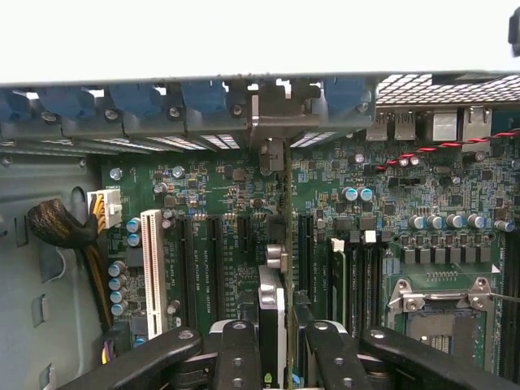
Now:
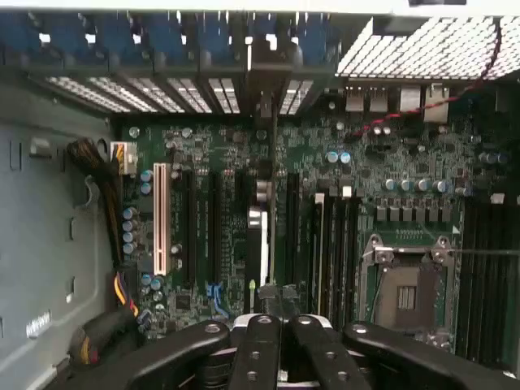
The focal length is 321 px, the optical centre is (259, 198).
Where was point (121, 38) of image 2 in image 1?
[75, 102]
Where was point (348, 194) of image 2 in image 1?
[373, 240]
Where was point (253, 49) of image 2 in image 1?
[259, 100]
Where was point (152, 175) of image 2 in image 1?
[140, 224]
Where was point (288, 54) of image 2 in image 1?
[309, 104]
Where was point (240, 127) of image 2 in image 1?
[241, 163]
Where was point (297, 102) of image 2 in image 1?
[313, 142]
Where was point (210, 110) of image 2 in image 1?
[204, 148]
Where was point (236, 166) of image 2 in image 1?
[239, 208]
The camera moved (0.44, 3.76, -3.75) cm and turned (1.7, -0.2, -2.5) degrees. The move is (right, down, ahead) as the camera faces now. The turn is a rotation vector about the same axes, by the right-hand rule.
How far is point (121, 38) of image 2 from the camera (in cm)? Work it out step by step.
Same point in image 1: (75, 102)
Lens distortion: small
Corrected for the turn = (75, 102) rotated by (-1.7, 0.2, 2.5) degrees = (82, 105)
Shift in y = 105 - 38 = 67 px
Pixels from centre = 105 - 198 = -93 px
Depth = (focal length × move down - pixels from centre × move ahead) / shift = (321 × 3.76 - (-93) × (-3.75)) / 67 = (1206.96 - 348.75) / 67 = 858.21 / 67 = 12.8 cm
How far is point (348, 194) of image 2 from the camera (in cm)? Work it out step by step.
Same point in image 1: (373, 240)
Lens distortion: small
Corrected for the turn = (373, 240) rotated by (-1.7, 0.2, 2.5) degrees = (373, 255)
Shift in y = 255 - 194 = 61 px
Pixels from centre = 255 - 198 = 57 px
Depth = (focal length × move down - pixels from centre × move ahead) / shift = (321 × 3.76 - 57 × (-3.75)) / 61 = (1206.96 - (-213.75)) / 61 = 1420.71 / 61 = 23.3 cm
